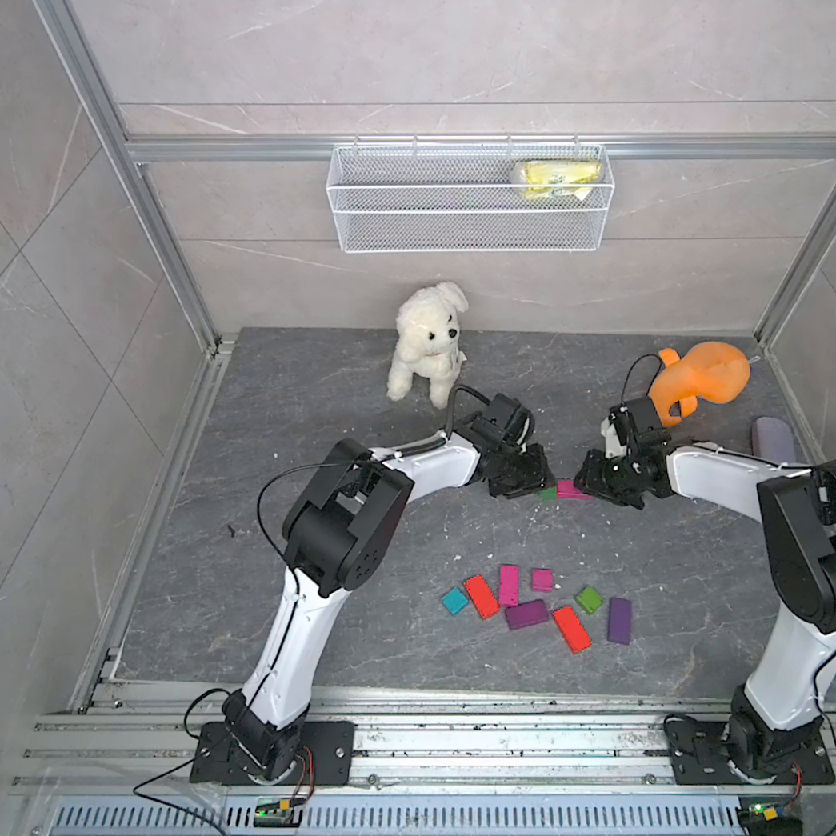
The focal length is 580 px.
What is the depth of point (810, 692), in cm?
59.5
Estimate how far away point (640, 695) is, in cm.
80.4
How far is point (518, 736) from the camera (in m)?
0.770
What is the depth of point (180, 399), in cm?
118.8
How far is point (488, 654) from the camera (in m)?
0.834
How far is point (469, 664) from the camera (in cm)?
82.6
